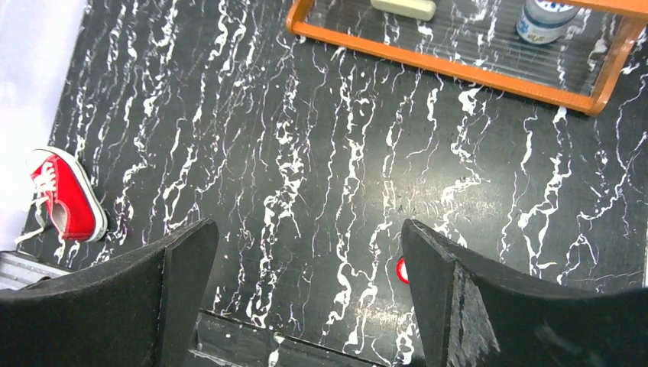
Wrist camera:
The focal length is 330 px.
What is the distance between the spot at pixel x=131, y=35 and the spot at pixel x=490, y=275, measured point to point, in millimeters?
865 mm.
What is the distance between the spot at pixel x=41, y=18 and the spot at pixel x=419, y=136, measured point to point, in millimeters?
854 mm.
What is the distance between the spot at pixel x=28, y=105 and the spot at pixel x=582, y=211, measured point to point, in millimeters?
1072 mm.
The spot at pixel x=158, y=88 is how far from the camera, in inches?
26.6 in.
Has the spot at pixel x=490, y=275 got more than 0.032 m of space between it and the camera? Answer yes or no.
Yes.
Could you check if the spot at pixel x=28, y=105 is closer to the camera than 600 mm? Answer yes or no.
No.
